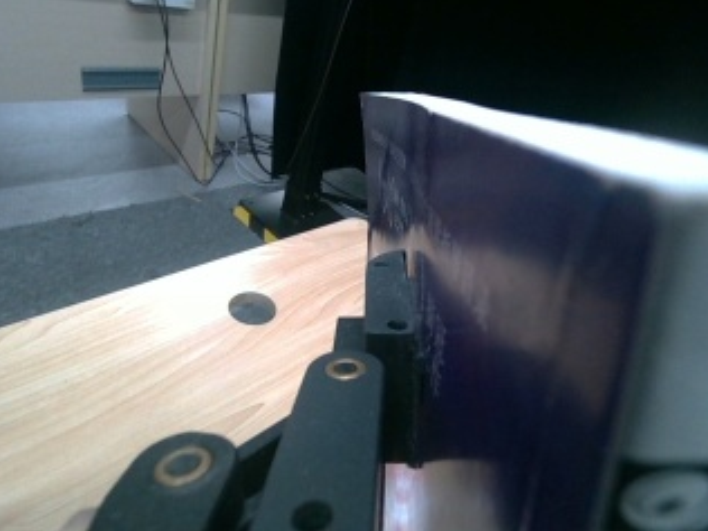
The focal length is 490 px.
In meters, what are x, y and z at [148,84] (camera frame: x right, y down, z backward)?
(-0.608, -0.541, -1.473)

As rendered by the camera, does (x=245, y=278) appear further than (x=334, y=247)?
No

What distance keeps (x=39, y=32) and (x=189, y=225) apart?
2.064 feet

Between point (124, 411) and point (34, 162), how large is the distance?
62.63 inches

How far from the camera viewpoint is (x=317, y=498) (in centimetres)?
5.4

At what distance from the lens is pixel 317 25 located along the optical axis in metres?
1.384

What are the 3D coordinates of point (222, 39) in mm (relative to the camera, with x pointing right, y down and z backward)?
(-408, -708, -1535)

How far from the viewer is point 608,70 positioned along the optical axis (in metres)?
0.956

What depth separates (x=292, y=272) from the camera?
0.584 m

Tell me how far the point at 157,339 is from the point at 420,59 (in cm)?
128.2

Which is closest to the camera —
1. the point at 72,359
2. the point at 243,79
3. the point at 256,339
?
the point at 72,359

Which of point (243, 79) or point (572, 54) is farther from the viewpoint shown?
point (243, 79)

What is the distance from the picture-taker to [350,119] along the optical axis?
163.0 cm

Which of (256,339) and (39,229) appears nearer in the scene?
(256,339)

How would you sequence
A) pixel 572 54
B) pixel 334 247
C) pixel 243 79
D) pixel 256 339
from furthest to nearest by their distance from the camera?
pixel 243 79 → pixel 572 54 → pixel 334 247 → pixel 256 339

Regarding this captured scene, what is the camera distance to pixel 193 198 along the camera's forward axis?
1728mm

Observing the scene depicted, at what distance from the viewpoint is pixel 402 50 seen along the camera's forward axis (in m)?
1.508

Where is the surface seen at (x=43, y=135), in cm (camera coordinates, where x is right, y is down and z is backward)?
(-110.3, -46.4, -178.0)

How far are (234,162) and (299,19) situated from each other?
2.489ft

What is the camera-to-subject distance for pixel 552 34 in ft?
3.561

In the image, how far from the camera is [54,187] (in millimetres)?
1578

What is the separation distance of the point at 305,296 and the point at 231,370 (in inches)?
5.27

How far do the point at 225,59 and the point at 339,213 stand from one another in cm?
64.9
